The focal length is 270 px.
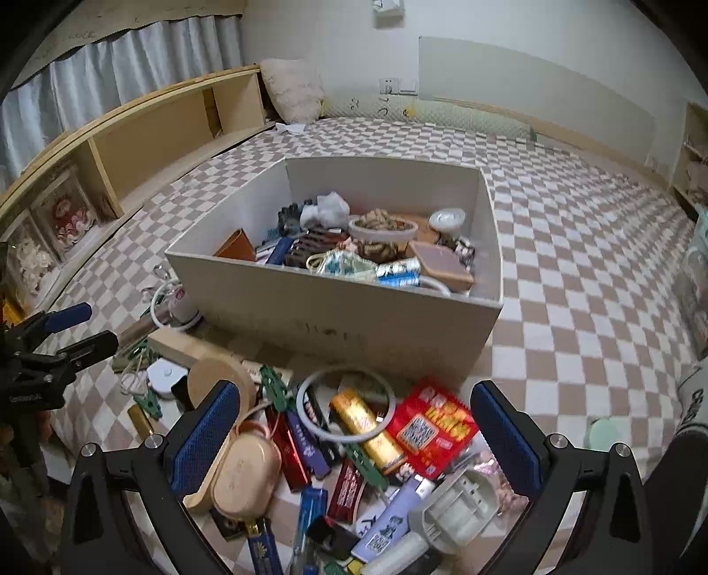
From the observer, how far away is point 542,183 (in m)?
0.522

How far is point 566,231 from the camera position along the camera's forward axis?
39.4 centimetres

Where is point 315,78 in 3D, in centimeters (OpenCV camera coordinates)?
(-18.2, -99.5, 88.5)

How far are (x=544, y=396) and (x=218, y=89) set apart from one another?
1.372m

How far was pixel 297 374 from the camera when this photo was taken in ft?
0.846

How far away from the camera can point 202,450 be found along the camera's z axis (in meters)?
0.070

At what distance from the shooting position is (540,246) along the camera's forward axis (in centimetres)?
36.7

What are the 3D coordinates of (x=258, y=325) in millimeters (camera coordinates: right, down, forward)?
(-98, 21, 258)

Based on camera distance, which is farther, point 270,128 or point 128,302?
point 270,128

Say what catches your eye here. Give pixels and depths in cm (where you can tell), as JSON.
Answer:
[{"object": "tan case", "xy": [245, 480], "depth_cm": 14.9}, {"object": "gold bar", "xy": [366, 426], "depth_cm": 19.8}, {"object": "red packet", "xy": [436, 424], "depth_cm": 18.9}, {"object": "white open box", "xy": [354, 318], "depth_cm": 19.8}, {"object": "white ring", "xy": [345, 404]}]

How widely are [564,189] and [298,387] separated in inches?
29.59

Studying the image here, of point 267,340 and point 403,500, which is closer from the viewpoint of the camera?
point 403,500

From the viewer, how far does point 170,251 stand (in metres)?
0.230

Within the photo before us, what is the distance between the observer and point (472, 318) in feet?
0.524

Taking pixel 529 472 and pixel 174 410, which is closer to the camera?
pixel 529 472

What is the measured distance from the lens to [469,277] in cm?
28.0

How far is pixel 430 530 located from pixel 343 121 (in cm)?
116.5

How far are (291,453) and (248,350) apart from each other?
12.9 centimetres
